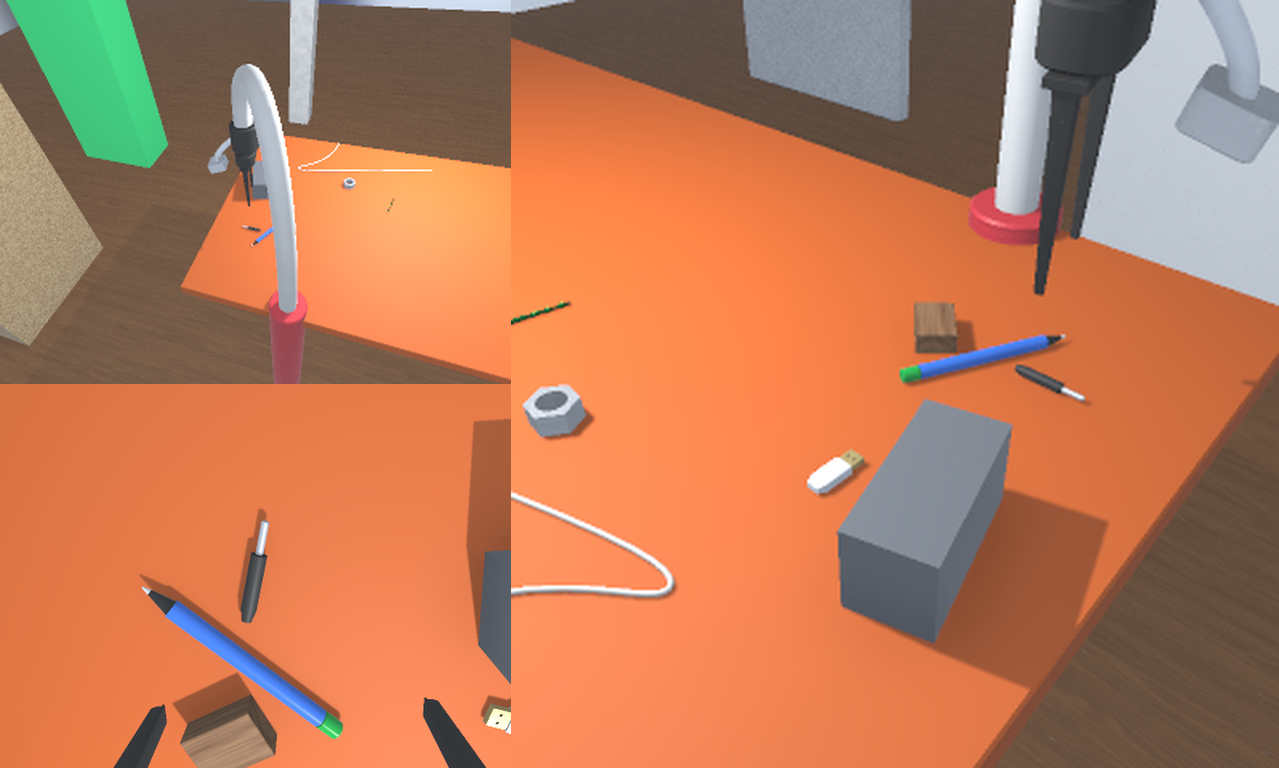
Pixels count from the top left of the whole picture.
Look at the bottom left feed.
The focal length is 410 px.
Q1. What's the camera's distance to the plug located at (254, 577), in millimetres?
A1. 212

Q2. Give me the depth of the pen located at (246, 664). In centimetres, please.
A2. 22.7

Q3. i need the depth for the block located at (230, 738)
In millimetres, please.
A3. 234

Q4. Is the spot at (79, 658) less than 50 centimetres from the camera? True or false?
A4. true

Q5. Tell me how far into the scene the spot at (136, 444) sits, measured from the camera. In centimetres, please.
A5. 20.5

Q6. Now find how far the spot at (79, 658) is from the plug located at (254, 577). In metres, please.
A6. 0.118

